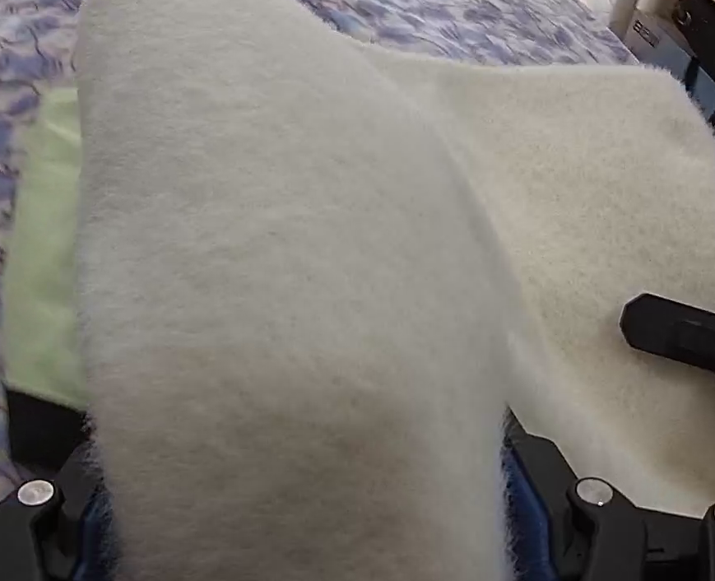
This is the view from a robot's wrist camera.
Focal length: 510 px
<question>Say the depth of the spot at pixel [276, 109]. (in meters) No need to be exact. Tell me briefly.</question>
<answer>The camera is separated from the spot at pixel [276, 109] by 0.11 meters.</answer>
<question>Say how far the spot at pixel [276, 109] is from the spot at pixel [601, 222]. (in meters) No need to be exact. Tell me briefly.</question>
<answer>Between the spot at pixel [276, 109] and the spot at pixel [601, 222], the distance is 0.14 meters.</answer>
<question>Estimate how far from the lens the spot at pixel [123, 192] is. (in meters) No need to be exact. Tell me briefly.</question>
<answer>Looking through the camera, the spot at pixel [123, 192] is about 0.10 meters away.</answer>
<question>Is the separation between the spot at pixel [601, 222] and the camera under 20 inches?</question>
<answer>yes</answer>
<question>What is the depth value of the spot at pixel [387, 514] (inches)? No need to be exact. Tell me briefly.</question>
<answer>From where the picture was taken, the spot at pixel [387, 514] is about 3 inches away.</answer>
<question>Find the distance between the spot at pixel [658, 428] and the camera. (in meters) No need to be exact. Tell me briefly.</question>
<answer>The spot at pixel [658, 428] appears at a camera distance of 0.15 meters.</answer>
